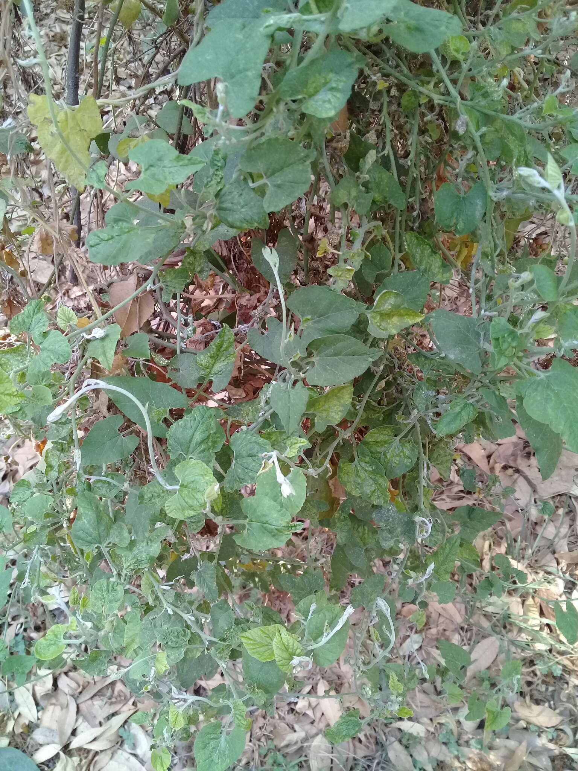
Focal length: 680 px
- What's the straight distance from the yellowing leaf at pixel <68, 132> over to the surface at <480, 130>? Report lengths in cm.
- 31.0 cm
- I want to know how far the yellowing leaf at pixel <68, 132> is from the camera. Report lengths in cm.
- 48.5 cm
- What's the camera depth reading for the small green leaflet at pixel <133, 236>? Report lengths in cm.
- 46.5 cm
